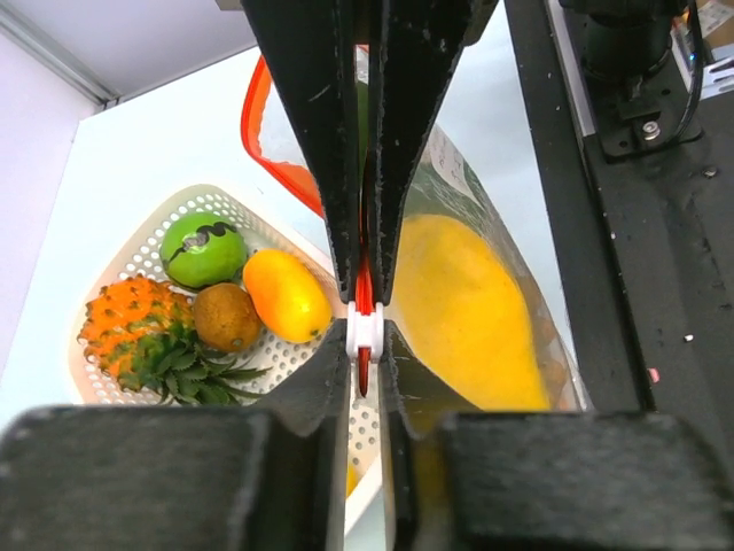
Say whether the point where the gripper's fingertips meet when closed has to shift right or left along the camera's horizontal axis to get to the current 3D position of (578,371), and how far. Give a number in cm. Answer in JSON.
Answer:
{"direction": "right", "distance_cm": 15.6}

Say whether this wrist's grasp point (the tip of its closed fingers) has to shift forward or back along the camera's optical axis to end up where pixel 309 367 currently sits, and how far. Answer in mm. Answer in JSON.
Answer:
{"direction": "back", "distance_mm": 46}

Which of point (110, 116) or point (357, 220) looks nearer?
point (357, 220)

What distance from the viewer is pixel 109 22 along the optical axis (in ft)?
2.262

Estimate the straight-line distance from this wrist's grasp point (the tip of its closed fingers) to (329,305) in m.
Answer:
0.246

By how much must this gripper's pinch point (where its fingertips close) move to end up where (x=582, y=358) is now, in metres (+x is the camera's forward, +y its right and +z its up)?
(0.186, 0.161, -0.042)

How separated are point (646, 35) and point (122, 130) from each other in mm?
708

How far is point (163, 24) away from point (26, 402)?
0.578 m

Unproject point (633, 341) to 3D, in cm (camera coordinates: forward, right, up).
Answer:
(32.5, 19.2, -4.6)

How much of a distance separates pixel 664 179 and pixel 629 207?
0.034 metres

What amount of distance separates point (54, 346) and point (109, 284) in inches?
8.12

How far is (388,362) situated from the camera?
0.356ft

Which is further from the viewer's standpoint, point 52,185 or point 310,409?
point 52,185

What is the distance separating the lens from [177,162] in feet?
2.015

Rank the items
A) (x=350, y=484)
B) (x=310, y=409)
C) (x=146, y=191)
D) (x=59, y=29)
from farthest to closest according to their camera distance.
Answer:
(x=59, y=29) > (x=146, y=191) > (x=350, y=484) > (x=310, y=409)

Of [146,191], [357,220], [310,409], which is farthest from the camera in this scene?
[146,191]

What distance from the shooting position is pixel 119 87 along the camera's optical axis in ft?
2.639

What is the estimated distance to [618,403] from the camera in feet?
1.035

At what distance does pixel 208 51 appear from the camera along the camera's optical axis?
738 millimetres

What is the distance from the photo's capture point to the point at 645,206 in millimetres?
349

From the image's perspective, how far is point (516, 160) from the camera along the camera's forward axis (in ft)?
1.363

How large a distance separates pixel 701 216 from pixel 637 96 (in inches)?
4.55

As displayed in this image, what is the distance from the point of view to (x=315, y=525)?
0.066 meters

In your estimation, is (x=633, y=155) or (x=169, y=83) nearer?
(x=633, y=155)

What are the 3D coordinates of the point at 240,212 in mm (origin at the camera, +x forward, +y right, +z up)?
(455, -133, 67)

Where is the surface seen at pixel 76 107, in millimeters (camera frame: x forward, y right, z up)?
(770, -512, 298)

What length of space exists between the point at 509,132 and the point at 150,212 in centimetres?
36.5
